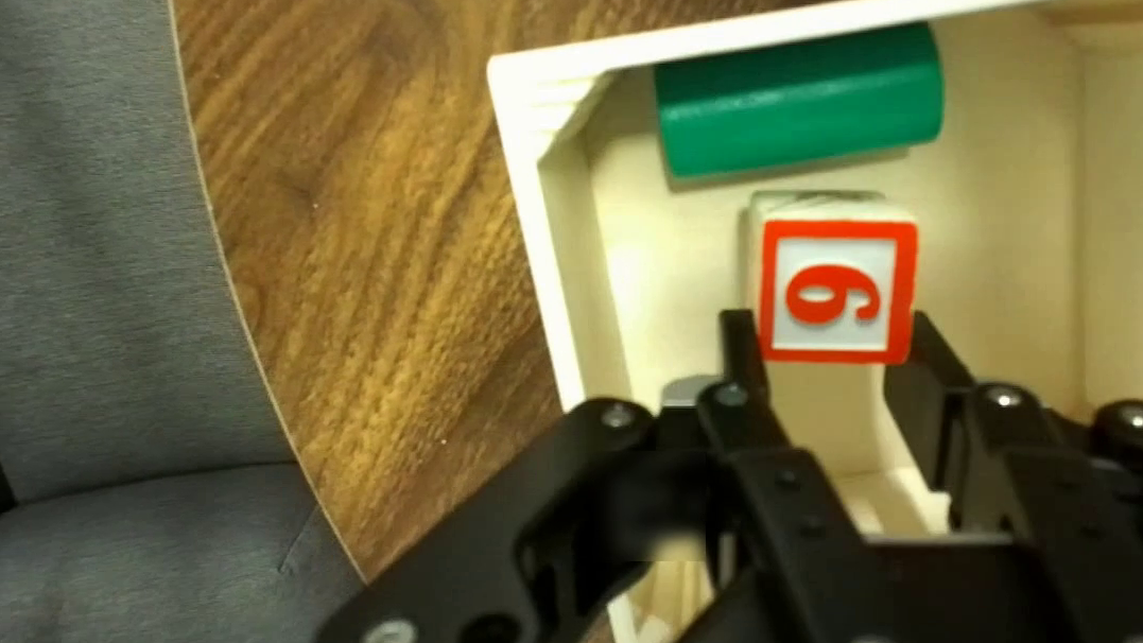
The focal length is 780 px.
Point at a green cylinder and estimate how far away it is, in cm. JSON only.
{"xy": [807, 101], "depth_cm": 16.9}
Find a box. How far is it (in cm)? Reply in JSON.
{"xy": [1080, 191], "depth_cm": 20.0}
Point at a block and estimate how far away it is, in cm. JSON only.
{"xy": [830, 241], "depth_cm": 15.2}
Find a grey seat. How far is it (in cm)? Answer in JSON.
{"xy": [170, 554], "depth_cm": 84.8}
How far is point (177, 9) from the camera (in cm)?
19.1
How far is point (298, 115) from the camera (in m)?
0.20
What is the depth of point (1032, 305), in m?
0.21
